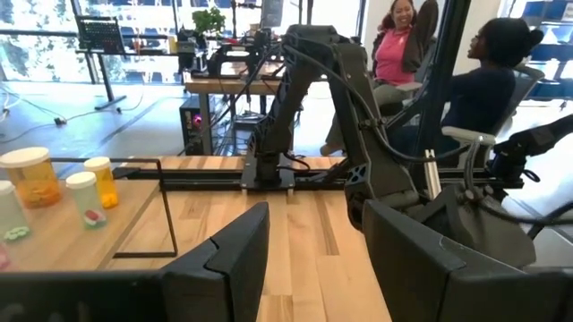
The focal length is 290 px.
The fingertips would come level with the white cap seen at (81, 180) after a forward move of 7.3 inches.
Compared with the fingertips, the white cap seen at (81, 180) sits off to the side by 9.2 inches left.
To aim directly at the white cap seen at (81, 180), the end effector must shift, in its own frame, down.
